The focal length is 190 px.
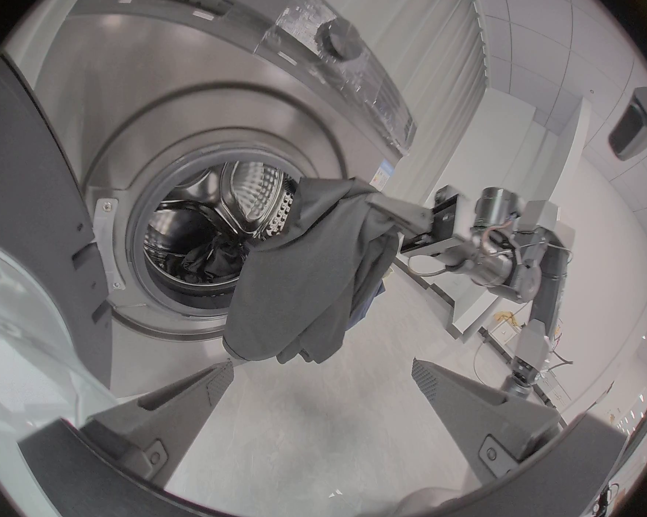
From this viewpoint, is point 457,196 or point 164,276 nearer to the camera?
point 457,196

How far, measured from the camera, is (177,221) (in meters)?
0.445

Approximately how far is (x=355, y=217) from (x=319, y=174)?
16.4 centimetres

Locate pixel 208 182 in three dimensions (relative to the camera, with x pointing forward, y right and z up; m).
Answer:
(0.428, -0.295, 0.200)

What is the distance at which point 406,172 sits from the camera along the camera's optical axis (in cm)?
150.9

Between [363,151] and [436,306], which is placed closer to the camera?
[363,151]

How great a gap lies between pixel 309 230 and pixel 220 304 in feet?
0.940

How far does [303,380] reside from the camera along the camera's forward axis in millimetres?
568

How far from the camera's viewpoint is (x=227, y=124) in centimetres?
17.4

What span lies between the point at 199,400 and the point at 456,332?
199.6 cm

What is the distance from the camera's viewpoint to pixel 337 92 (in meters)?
0.208

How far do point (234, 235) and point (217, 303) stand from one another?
0.299 metres

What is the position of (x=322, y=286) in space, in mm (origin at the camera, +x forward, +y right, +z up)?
(190, -1, -29)

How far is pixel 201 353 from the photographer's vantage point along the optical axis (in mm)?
371

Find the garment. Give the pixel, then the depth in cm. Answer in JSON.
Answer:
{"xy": [300, 268], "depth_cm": 18.7}

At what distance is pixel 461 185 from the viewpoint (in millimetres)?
1886

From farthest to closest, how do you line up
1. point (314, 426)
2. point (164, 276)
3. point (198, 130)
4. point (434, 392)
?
point (314, 426), point (164, 276), point (198, 130), point (434, 392)

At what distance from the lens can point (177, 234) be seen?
0.472 meters

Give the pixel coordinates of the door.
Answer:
[17,207]
